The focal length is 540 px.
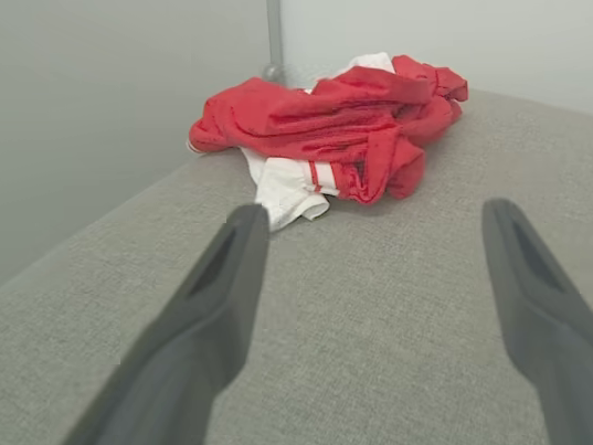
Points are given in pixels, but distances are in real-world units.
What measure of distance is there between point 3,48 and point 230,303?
581 millimetres

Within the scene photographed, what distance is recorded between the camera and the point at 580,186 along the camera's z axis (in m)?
0.35

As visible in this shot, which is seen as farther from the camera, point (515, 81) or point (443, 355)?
point (515, 81)

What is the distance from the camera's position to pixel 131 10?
2.173 feet

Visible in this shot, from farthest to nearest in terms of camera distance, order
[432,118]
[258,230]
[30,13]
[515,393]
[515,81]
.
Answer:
[515,81] > [30,13] > [432,118] > [515,393] > [258,230]

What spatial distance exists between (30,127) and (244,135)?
1.101 ft

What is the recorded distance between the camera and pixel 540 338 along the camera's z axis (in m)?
0.07

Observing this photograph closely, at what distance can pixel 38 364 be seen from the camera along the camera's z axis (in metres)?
0.30

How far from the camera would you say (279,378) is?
0.847 feet

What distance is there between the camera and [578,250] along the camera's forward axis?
296mm

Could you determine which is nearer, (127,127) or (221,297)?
(221,297)

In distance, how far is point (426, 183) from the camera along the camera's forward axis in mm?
367

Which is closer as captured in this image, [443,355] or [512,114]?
[443,355]

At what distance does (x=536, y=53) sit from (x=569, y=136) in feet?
0.96

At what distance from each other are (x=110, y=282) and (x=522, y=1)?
0.59 metres

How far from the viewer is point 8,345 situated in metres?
0.31

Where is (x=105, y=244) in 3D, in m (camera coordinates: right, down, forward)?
(-0.116, 0.013, 0.364)

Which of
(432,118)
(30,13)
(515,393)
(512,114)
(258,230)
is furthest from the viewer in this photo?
(30,13)

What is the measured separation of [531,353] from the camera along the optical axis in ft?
0.25

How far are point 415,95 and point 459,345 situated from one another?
172 mm

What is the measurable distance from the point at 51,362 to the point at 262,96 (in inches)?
8.05

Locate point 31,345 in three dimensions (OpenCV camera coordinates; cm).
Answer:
(-13.3, 6.2, 30.8)

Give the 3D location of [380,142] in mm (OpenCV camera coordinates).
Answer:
(51, -49, 325)
